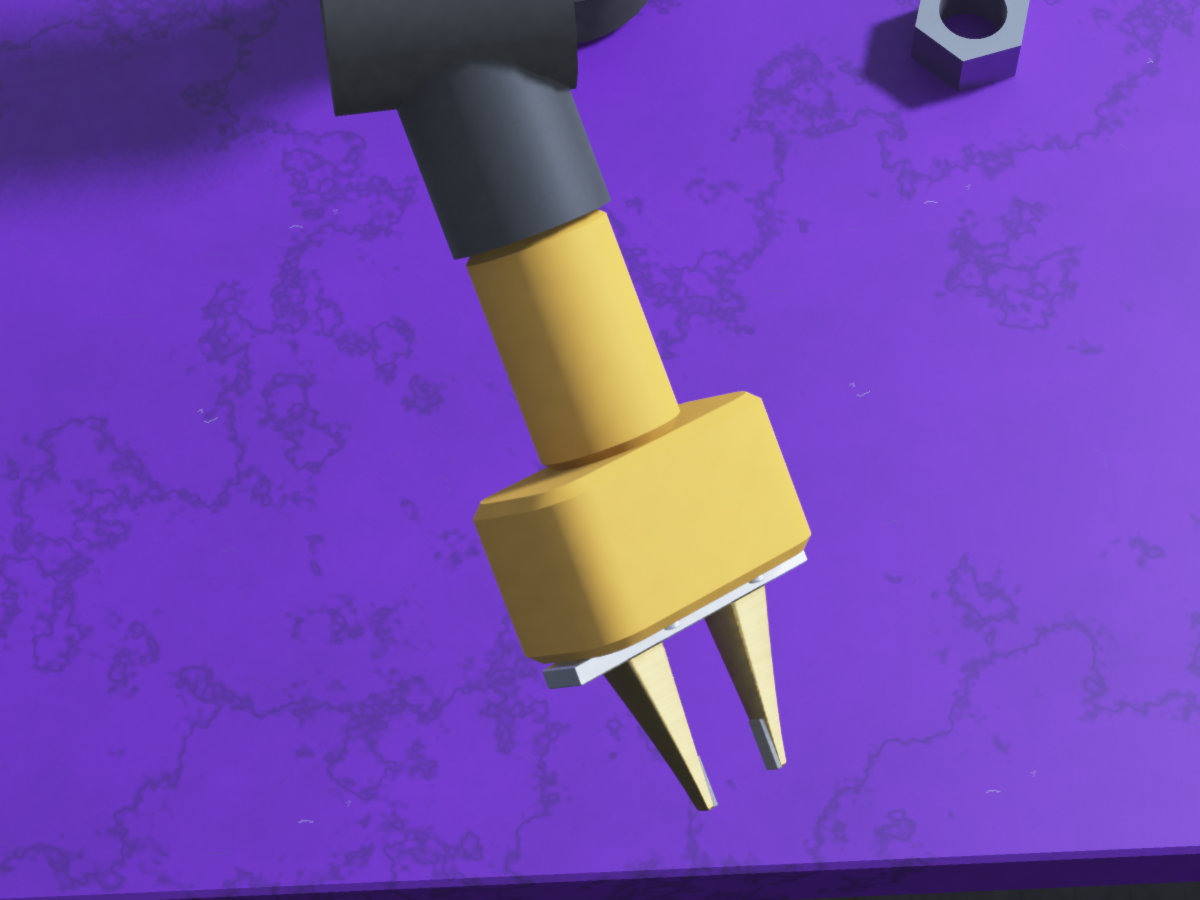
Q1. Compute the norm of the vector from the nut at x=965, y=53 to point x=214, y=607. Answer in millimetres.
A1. Approximately 335mm

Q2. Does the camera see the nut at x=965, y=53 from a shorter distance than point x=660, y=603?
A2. Nope

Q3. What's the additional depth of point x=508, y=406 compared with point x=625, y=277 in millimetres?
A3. Approximately 261mm

